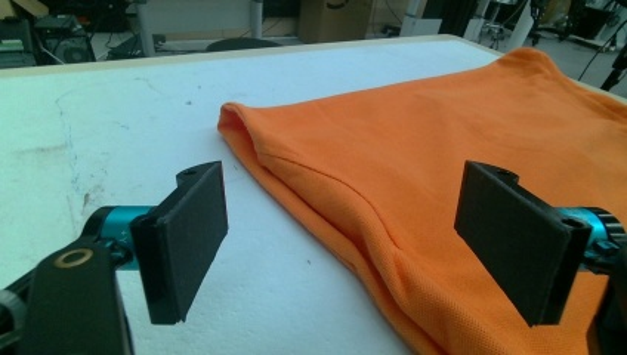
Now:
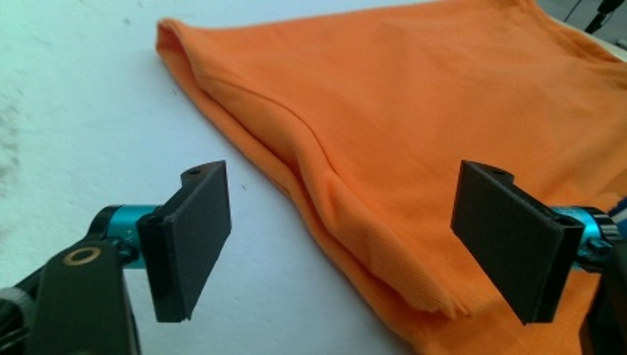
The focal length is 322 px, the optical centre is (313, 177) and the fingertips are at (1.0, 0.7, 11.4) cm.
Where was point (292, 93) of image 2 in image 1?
[344, 167]
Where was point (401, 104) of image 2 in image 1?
[448, 174]
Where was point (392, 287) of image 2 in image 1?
out of view
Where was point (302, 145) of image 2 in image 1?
[365, 220]
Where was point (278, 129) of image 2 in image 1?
[340, 204]
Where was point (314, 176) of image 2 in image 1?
[380, 252]
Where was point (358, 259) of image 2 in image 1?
[435, 340]
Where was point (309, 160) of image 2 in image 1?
[374, 236]
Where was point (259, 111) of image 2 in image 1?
[320, 187]
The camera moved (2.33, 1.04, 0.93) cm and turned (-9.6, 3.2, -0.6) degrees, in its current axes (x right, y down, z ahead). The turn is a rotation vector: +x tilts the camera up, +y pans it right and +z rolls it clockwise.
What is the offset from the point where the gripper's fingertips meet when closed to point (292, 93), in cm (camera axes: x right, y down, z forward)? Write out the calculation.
Match in image 1: (344, 167)
Lens distortion: small
With the camera's turn undone = (344, 167) rotated by (9.6, -3.2, 0.6) degrees = (327, 113)
Disparity in x = 327 - 292 = 35 px
Pixels from centre = 327 - 313 = 14 px
Depth = (focal length * move right - pixels from centre * move ahead) / disparity = (322 * 2.33 - 14 * 0.93) / 35 = (750.26 - 13.02) / 35 = 737.24 / 35 = 21.1 cm
Right of the camera = (x - centre x) * depth / focal length = (292 - 313) * 21.1 / 322 = -1.4 cm
Down from the camera = (y - centre y) * depth / focal length = (93 - 177) * 21.1 / 322 = -5.5 cm
From the fingertips = (right, down, depth) - fingertips = (-1.4, -5.5, 21.1) - (1.0, 0.7, 11.4) = (-2.4, -6.2, 9.7) cm
Would closing now pinch that exact spot? no
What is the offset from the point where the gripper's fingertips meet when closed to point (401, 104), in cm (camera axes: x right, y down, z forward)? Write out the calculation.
Match in image 1: (448, 174)
Lens distortion: small
With the camera's turn undone = (448, 174) rotated by (9.6, -3.2, 0.6) degrees = (429, 121)
Disparity in x = 429 - 401 = 28 px
Pixels from centre = 429 - 313 = 116 px
Depth = (focal length * move right - pixels from centre * move ahead) / disparity = (322 * 2.33 - 116 * 0.93) / 28 = (750.26 - 107.88) / 28 = 642.38 / 28 = 22.9 cm
Right of the camera = (x - centre x) * depth / focal length = (401 - 313) * 22.9 / 322 = 6.3 cm
Down from the camera = (y - centre y) * depth / focal length = (104 - 177) * 22.9 / 322 = -5.2 cm
From the fingertips = (right, down, depth) - fingertips = (6.3, -5.2, 22.9) - (1.0, 0.7, 11.4) = (5.3, -5.9, 11.5) cm
Would closing now pinch that exact spot? no
